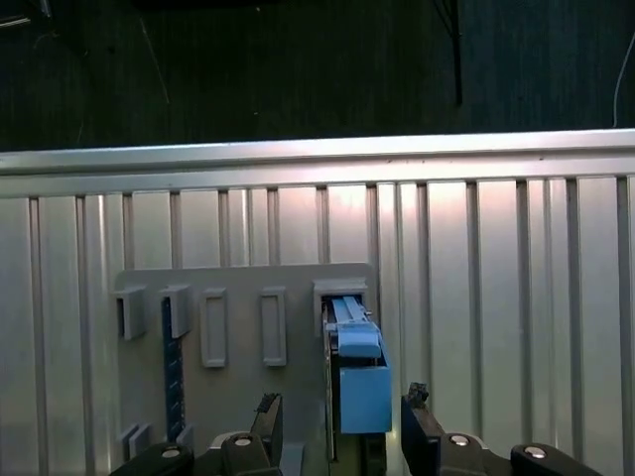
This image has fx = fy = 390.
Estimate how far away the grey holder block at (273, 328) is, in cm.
29.2
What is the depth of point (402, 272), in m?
0.314
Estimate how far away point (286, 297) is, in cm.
30.6
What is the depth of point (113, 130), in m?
1.147
